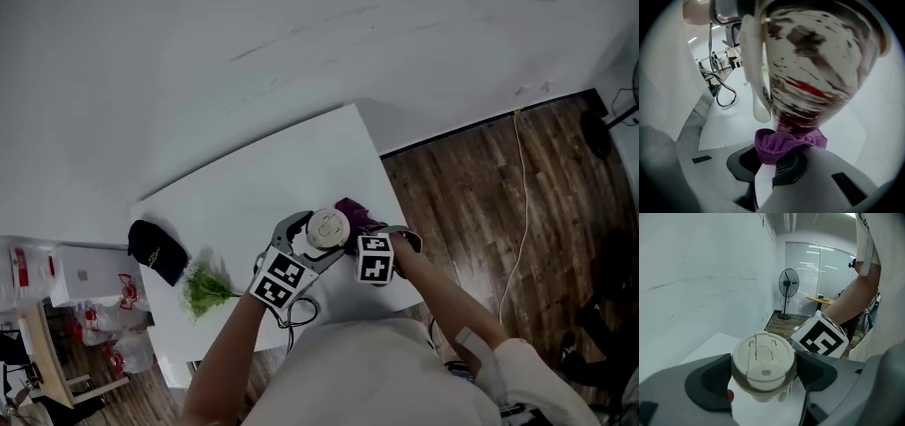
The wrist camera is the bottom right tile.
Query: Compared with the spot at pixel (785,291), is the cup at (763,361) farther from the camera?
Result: No
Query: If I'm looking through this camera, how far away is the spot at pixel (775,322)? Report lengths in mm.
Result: 2108 mm
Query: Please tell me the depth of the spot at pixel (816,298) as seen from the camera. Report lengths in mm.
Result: 1749 mm
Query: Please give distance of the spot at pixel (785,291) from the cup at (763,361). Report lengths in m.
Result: 2.19 m
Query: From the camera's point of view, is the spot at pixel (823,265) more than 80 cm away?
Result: Yes
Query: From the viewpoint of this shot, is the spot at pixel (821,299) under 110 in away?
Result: Yes
